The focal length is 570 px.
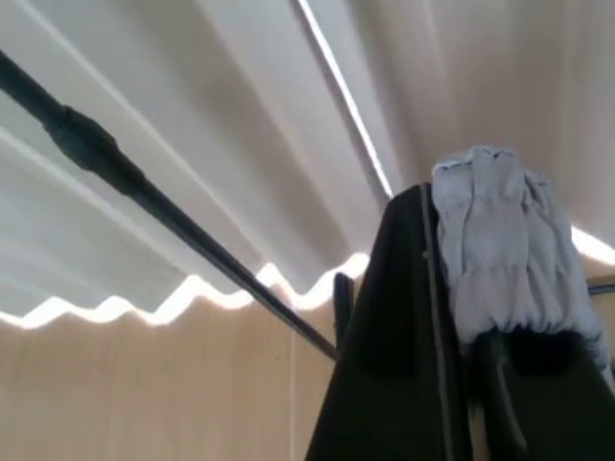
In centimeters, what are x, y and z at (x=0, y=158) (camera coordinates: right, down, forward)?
(-41.2, -9.9, 84.9)

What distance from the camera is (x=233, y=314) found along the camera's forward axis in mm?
1302

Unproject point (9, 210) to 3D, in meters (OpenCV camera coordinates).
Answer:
(-0.464, -0.033, 0.982)

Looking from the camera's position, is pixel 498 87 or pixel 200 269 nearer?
pixel 498 87

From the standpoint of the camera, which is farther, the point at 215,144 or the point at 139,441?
the point at 139,441

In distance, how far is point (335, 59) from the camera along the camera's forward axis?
590 mm

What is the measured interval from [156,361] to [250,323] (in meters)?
0.229

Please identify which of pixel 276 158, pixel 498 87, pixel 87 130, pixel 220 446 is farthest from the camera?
pixel 220 446

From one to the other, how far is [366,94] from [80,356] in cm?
105.7

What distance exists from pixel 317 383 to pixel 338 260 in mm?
254

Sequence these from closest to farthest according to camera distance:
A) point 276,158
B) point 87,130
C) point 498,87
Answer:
point 87,130, point 498,87, point 276,158

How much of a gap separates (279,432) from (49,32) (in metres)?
0.838

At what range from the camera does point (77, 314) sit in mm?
1457

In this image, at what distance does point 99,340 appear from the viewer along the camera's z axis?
1.401 metres

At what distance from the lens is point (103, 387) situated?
134.3cm

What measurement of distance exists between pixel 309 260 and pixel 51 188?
0.454 meters

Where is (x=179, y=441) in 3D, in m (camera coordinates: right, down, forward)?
(-0.256, 0.432, 1.221)

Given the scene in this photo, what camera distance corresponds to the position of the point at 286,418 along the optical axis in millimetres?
1155

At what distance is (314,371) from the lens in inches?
46.28

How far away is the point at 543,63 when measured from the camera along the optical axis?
2.060 feet

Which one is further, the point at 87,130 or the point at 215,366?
the point at 215,366

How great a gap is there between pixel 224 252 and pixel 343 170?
0.824 feet

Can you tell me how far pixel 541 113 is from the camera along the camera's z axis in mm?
708
